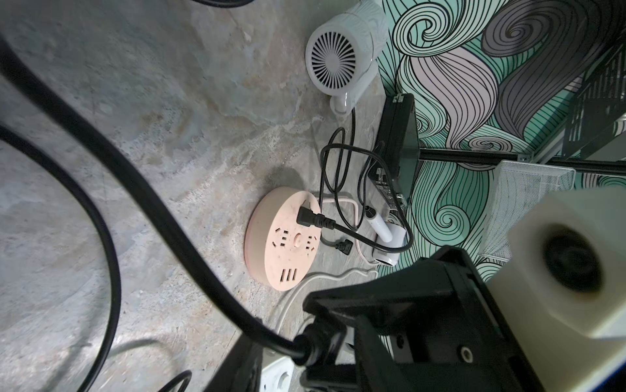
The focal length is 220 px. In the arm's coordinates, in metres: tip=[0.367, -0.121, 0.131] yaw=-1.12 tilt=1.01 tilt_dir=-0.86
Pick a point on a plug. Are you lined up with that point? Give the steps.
Plug: pixel (306, 348)
Where the gripper would land if it went straight down: (167, 250)
Error right in the image ≈ -0.004 m
Error up in the image ≈ -0.007 m
Image right, in the arm's axes = (cos(yaw), sin(yaw)) = (cos(-1.12), sin(-1.12)) = (0.436, -0.900)
Image up, in the arm's axes = (-sin(yaw), cos(yaw)) = (0.900, 0.436)
Move = error right · image right + error up · image up = -0.004 · (0.436, -0.900) + (-0.007) · (0.900, 0.436) = (-0.008, 0.001) m
Target = tip + move = (0.367, -0.121) + (-0.008, 0.001) = (0.359, -0.120) m
Length of the move = √((-0.008)² + 0.001²) = 0.008 m
Lined up (within 0.02 m)? 0.008 < 0.02, so yes
